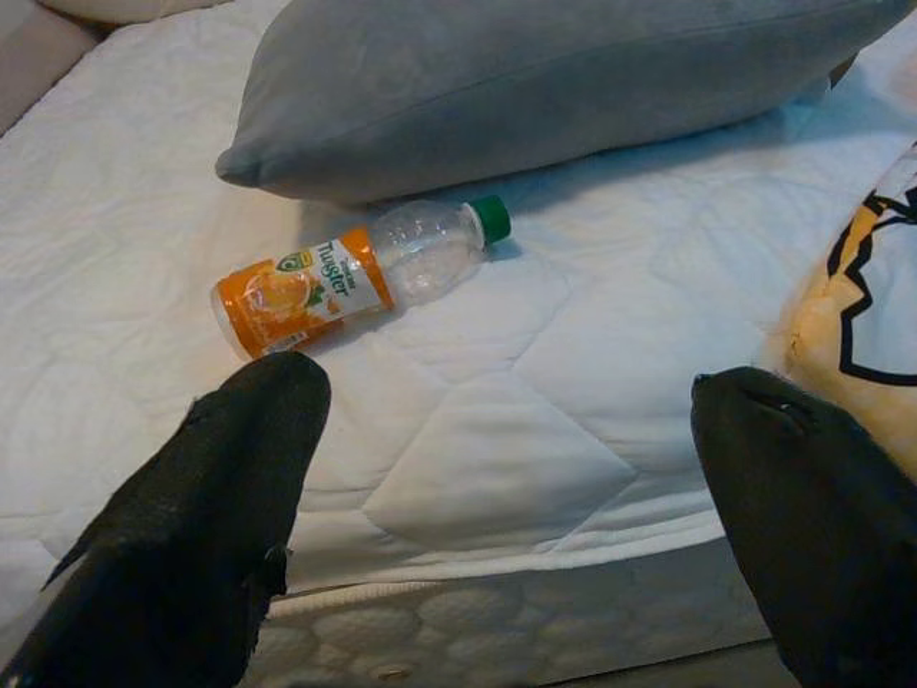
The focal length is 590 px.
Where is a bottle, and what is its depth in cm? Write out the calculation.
Location: (403, 261)
Opposite edges: (222, 329), (508, 217)
Span in pixels = sqrt((508 - 222)**2 + (329 - 217)**2) = 307 px
Physical span ~ 18.6 cm
Distance = focal length * physical span / span in pixels = 590 * 18.6 / 307 = 35.7 cm
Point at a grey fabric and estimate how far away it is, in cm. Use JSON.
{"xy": [377, 99], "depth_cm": 34.2}
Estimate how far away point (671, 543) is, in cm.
32.2
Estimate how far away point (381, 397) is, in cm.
34.5
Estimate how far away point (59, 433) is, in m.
0.38
